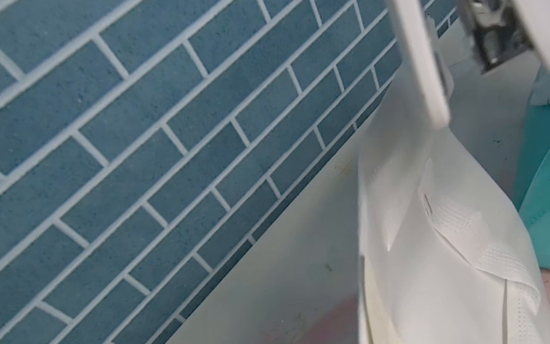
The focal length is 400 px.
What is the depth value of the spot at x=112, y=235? 44.1 cm.
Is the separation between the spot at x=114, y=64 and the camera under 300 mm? No.
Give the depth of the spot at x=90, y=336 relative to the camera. 44.8 cm.
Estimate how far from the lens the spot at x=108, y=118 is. 41.5 cm.
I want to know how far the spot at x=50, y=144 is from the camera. 39.4 cm.
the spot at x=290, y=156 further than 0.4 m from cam Yes.
